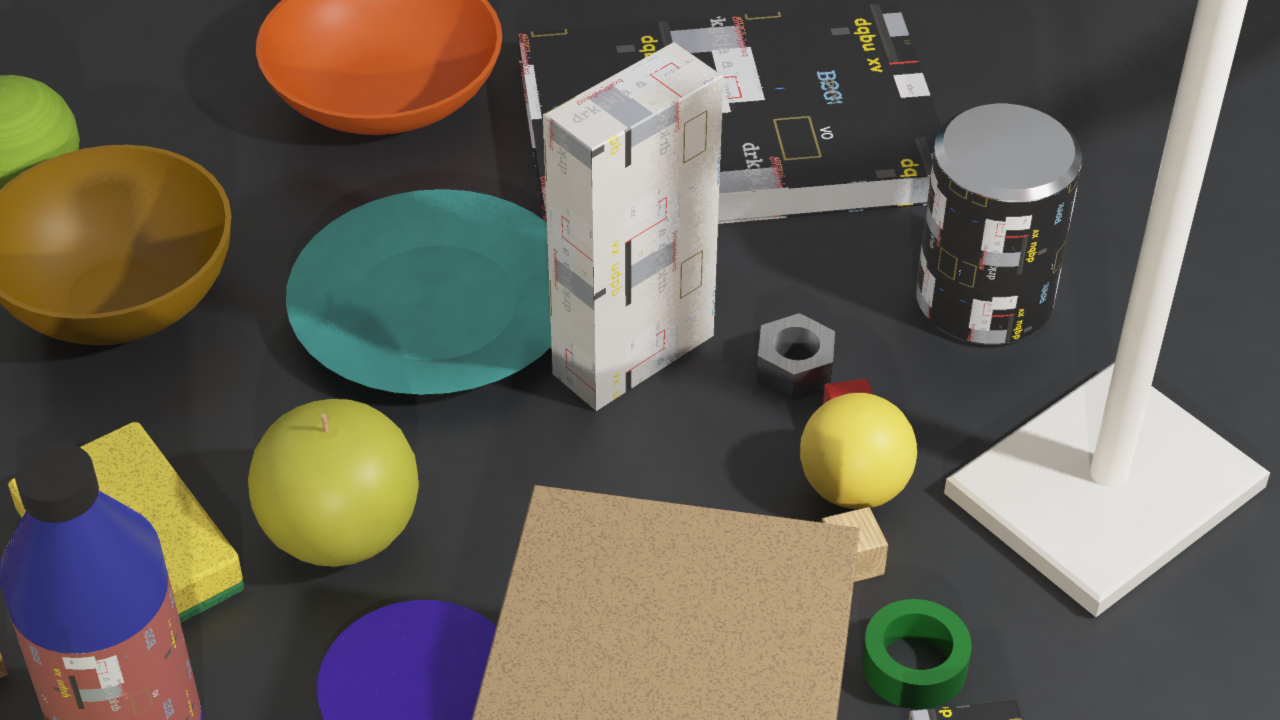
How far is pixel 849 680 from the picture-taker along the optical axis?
101.0 cm

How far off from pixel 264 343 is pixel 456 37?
0.847 ft

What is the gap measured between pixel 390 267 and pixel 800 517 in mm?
276

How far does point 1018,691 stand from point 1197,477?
15.4cm

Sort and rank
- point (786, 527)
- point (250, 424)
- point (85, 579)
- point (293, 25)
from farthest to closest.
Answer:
point (293, 25) → point (250, 424) → point (786, 527) → point (85, 579)

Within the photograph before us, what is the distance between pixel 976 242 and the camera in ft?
3.63

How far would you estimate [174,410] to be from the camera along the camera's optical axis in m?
1.12

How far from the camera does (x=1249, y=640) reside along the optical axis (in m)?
1.03

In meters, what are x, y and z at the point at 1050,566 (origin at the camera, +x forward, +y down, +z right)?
(1.043, 0.098, 0.195)

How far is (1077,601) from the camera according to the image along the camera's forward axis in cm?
103.9

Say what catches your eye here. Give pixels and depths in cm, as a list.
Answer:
- box [633, 222]: 105.3 cm

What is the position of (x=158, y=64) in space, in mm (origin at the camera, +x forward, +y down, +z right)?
(1321, -178, -290)

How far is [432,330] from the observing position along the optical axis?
1160mm

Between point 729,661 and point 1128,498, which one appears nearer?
point 729,661

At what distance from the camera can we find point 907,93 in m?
1.27

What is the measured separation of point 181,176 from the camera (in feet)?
3.90

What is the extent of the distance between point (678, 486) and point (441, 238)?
216 mm

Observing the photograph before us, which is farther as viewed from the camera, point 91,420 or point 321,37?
point 321,37
